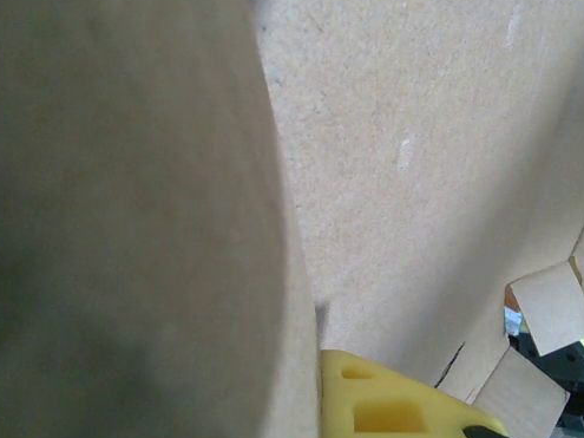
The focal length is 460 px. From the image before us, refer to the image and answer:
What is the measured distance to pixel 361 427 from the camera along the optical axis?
0.246 feet

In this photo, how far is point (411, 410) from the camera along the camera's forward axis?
0.073 meters

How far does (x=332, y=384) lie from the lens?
7.7 cm

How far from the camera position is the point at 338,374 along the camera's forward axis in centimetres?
8.1

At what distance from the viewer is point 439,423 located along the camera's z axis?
6.8cm

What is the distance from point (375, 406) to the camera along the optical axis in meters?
0.074
